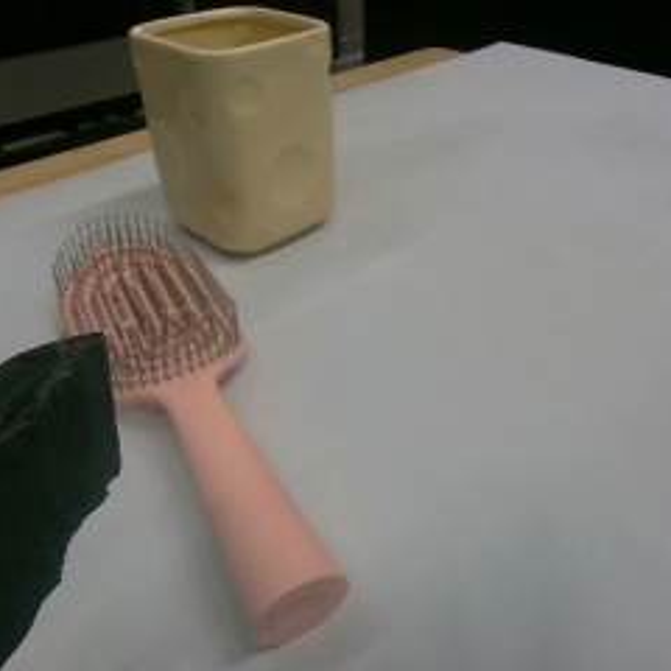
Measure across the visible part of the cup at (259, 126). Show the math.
True span ~ 9.7 cm
Opposite edges: (152, 139), (330, 119)
Span in the image = sqrt((330 - 152)**2 + (139 - 119)**2) = 179 px
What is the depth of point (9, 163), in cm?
188.3
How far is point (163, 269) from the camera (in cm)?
30.8
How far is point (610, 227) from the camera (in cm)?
37.0
